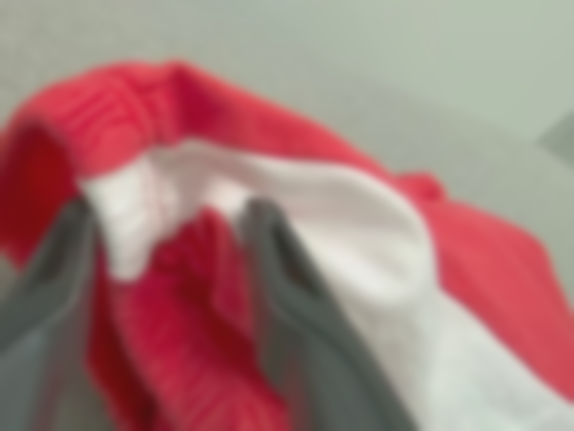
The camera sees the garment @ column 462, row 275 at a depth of 17.5 centimetres.
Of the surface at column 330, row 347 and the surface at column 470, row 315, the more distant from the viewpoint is the surface at column 470, row 315.
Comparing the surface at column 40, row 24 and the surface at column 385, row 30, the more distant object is the surface at column 385, row 30.
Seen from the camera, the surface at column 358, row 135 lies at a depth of 37.1 centimetres.
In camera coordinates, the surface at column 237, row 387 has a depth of 11.3 centimetres.
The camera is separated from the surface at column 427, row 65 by 93.2 centimetres.
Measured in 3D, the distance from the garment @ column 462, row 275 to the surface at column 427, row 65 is 81.2 centimetres.
